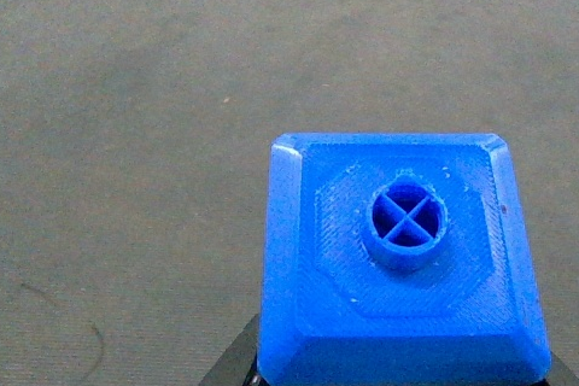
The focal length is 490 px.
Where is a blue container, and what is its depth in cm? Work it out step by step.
Pixel: (402, 304)
Edges: (264, 272), (532, 272)
Apparent size = 532 - 264 = 268 px
True size ≈ 4.1 cm
Depth = focal length × true size / apparent size = 490 × 4.1 / 268 = 7.5 cm
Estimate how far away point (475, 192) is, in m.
0.081
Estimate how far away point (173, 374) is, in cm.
29.1
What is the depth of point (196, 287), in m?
0.333
